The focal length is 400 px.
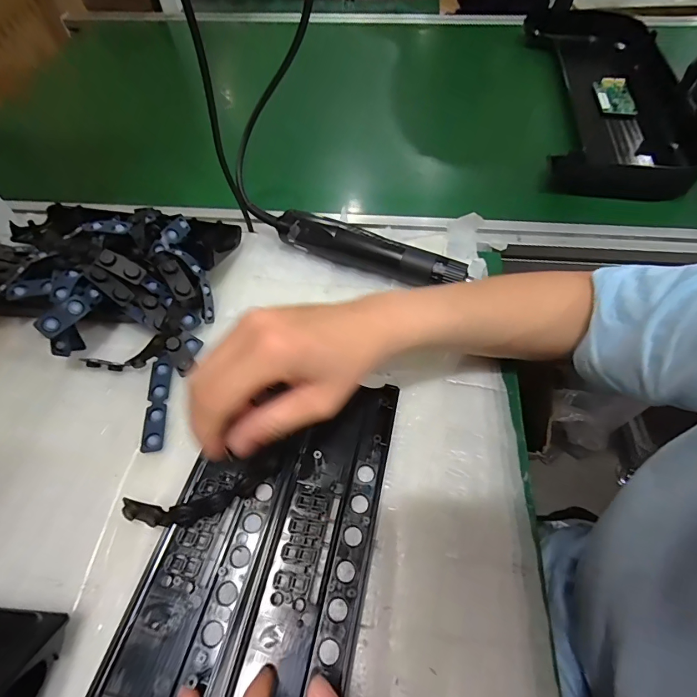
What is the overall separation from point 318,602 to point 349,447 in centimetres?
10.3

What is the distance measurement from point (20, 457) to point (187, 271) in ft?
0.656

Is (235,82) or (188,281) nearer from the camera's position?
(188,281)

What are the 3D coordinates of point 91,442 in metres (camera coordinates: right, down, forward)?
(-0.208, 0.076, 0.322)

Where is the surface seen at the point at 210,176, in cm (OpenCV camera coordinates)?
(-43.4, -54.0, 125.5)

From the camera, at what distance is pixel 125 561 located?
273mm

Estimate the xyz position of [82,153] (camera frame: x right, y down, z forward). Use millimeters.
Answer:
(-748, -547, 1121)

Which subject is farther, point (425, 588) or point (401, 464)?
point (401, 464)

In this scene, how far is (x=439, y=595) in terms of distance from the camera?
10.24 inches

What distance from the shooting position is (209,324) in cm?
37.7

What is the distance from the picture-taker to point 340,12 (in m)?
0.854

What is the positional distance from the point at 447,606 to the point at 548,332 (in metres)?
0.209

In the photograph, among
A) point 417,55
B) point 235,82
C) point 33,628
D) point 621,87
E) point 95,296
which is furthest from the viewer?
point 235,82

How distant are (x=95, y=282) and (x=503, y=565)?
0.385 metres

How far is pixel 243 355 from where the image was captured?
0.207 meters

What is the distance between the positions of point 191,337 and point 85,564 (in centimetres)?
18.6

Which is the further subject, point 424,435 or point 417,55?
point 417,55

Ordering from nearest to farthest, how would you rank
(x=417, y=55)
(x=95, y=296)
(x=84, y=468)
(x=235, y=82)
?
(x=84, y=468), (x=95, y=296), (x=417, y=55), (x=235, y=82)

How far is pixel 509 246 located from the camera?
44.8cm

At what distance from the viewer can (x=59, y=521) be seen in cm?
28.7

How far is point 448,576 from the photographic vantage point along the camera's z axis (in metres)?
0.266

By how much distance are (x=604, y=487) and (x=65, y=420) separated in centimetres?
125.5

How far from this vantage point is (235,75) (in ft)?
3.318
